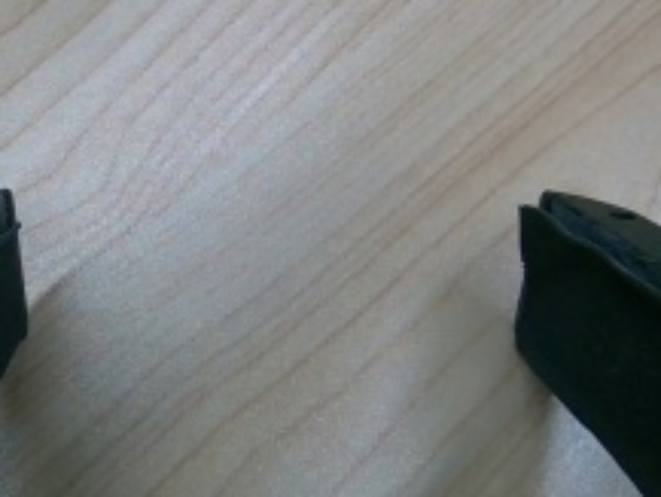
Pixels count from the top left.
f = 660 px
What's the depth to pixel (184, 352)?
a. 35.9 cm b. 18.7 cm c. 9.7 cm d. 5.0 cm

c. 9.7 cm

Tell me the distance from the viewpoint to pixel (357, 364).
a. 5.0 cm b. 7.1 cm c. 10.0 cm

c. 10.0 cm

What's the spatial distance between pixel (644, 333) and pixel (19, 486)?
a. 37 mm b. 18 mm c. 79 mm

c. 79 mm

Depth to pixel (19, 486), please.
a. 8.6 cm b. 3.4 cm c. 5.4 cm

a. 8.6 cm

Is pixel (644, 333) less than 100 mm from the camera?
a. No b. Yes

b. Yes

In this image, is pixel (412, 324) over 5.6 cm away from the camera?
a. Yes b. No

a. Yes

